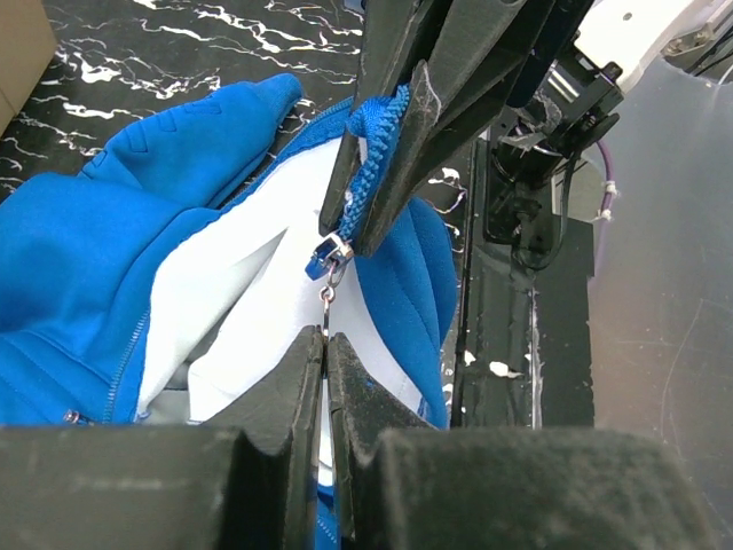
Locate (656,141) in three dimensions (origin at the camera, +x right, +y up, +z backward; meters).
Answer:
(0.344, 0.159, -0.611)

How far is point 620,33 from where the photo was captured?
0.40 m

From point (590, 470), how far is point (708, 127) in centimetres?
75.4

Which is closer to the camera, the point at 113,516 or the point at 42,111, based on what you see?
the point at 113,516

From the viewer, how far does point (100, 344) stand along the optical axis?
348 millimetres

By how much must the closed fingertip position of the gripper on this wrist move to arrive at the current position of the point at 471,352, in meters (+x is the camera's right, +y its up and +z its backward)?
(0.106, -0.050, -0.302)

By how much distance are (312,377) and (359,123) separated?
2.60 inches

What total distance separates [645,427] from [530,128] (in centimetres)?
28.8

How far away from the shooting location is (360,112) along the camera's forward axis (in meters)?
0.13

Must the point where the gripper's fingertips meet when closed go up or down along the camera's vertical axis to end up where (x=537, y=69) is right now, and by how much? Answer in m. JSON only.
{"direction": "up", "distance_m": 0.087}

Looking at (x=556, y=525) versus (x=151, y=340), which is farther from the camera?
(x=151, y=340)

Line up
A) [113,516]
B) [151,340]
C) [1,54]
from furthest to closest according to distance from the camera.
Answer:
[1,54] > [151,340] > [113,516]

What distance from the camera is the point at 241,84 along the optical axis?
47.2cm

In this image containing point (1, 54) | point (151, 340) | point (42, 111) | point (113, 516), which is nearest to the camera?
point (113, 516)

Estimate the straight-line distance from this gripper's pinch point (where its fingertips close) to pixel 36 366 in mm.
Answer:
284

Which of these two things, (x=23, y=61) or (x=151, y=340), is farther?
(x=23, y=61)

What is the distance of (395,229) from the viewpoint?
0.575 ft

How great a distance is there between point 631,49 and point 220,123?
0.34m

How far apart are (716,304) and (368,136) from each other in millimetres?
531

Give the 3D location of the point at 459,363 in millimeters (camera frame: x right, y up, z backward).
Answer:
(82, -79, -445)

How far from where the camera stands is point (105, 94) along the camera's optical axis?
500 millimetres

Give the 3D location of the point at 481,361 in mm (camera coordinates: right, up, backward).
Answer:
(102, -77, -449)

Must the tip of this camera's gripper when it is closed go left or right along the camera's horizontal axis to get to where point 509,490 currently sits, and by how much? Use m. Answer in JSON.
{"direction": "right", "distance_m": 0.022}

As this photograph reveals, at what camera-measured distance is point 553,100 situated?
0.43 meters

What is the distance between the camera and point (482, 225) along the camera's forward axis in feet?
1.68

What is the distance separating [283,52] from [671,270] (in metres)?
0.48

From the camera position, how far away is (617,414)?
17.61 inches
